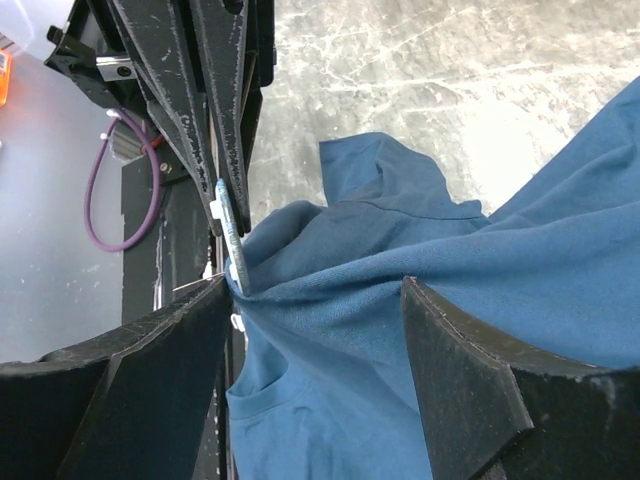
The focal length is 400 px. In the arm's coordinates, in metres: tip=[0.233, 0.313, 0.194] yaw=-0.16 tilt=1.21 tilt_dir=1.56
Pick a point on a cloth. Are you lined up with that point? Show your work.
Cloth: at (323, 405)
Where the gripper would land if it went straight down: (408, 325)
Gap right in the picture ≈ -0.069 m
Gap up in the picture ≈ -0.060 m
Picture right, in the arm's axes = (cos(yaw), sin(yaw)) = (cos(-0.16), sin(-0.16)) = (0.987, -0.159)
Picture up, in the arm's axes = (-sin(yaw), cos(yaw)) = (0.159, 0.987)
Move = gap right · picture right + gap up · picture up = -0.069 · (0.987, -0.159) + (-0.060) · (0.159, 0.987) = (-0.078, -0.048) m
Goal = tip + move = (0.233, 0.313) + (-0.078, -0.048) = (0.155, 0.265) m
Distance to move = √((-0.078)² + (-0.048)²) = 0.092 m
Lined up (within 0.02 m)? 0.092 ≥ 0.02, so no
